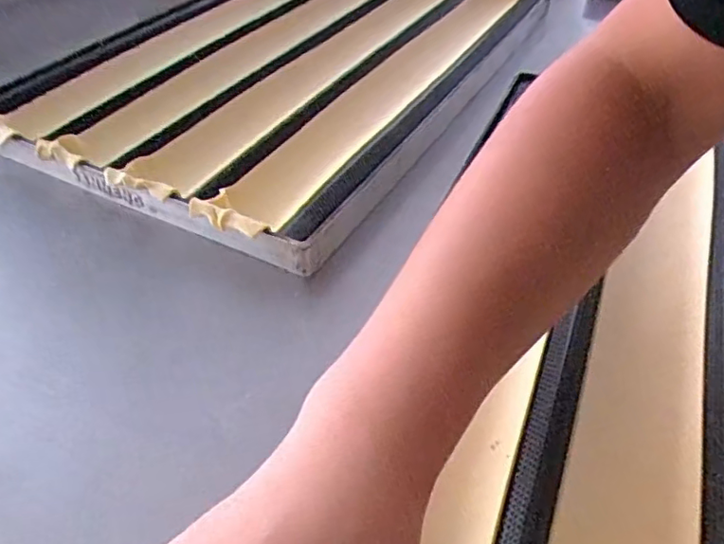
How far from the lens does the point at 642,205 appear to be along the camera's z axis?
30.6cm

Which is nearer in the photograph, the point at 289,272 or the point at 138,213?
the point at 289,272

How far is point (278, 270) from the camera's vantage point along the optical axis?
43.3 cm

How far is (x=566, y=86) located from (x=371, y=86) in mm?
359

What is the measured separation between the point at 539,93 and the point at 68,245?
37.5cm

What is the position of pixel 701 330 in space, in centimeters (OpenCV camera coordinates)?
(21.2, 3.6, 35.9)

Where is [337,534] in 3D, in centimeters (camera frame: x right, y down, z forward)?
(-0.8, 8.5, 19.2)

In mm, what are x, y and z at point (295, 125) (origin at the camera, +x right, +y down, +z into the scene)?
(-60, -131, 523)

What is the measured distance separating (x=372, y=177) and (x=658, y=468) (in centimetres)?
28.3

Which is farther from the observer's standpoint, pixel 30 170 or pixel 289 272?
pixel 30 170

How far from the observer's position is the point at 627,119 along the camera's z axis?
28.9 cm

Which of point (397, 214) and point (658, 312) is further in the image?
point (397, 214)

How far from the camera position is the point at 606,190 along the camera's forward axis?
296 millimetres

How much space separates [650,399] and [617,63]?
7.16 inches

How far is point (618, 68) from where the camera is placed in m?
0.280

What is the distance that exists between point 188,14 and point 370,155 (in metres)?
0.451

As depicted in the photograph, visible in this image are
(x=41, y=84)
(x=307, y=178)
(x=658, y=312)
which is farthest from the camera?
(x=41, y=84)

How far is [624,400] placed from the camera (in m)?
0.320

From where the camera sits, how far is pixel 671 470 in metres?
0.295

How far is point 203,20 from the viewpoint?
69.9 centimetres

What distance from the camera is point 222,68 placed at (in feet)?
2.099

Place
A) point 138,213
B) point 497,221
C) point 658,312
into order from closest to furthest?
1. point 497,221
2. point 658,312
3. point 138,213

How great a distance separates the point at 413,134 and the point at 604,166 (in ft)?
0.800
